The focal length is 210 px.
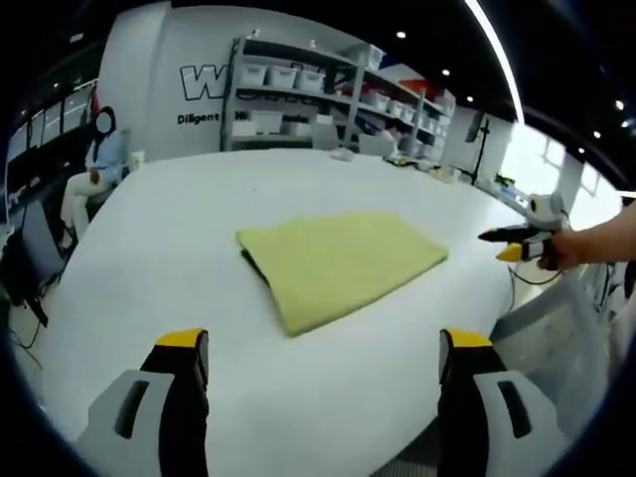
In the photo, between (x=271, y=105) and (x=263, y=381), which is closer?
(x=263, y=381)

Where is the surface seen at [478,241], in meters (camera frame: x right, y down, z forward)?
(0.461, 0.012, 0.498)

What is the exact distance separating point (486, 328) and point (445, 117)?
17.244 feet

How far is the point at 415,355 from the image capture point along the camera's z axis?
20.1cm

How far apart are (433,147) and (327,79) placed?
2863 millimetres

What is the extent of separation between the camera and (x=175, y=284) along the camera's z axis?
228 mm

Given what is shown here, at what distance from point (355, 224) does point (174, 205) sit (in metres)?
0.421

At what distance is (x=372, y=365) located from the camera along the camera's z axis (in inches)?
7.42

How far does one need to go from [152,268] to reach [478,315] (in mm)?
514

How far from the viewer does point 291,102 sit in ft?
8.059

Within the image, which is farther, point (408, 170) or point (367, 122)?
point (367, 122)

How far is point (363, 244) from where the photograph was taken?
38.3 centimetres

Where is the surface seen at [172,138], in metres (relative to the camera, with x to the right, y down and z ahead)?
(-1.770, -1.174, 1.827)

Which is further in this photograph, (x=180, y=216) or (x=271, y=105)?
(x=271, y=105)

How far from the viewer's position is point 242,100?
82.42 inches

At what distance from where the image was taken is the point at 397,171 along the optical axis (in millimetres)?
1115

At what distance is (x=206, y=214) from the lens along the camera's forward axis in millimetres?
390

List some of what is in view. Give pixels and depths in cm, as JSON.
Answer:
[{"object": "yellow garment", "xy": [339, 263], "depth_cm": 32.6}, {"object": "white table", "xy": [149, 258], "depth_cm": 25.1}]
